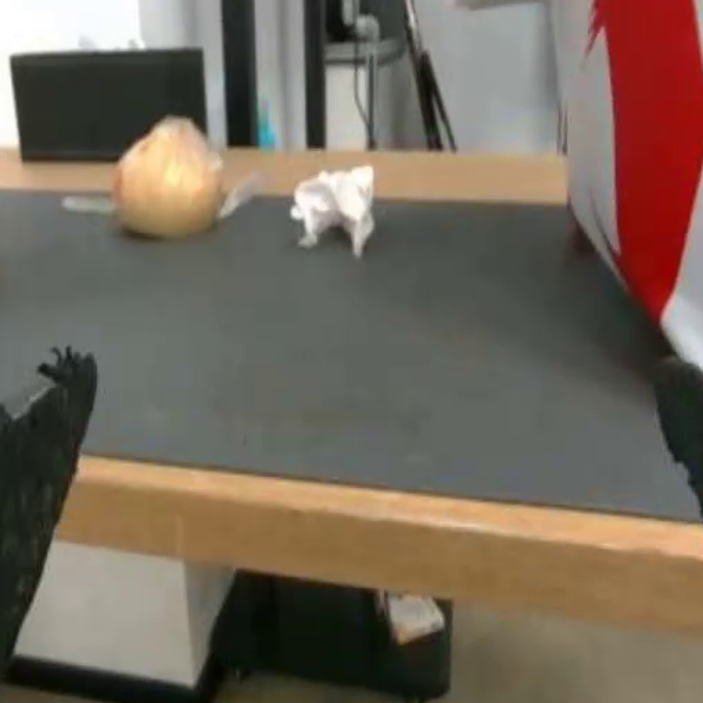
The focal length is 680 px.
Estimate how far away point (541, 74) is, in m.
2.844
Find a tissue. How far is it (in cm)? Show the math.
Pixel: (333, 198)
Opposite edges: (291, 211), (370, 211)
Size in the image = 370 − 291 = 79 px
Physical size ≈ 5.5 cm
Depth = focal length × physical size ÷ size in the image = 680 × 5.5 ÷ 79 = 47.3 cm
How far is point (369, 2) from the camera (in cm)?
254.4
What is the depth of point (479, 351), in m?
0.321
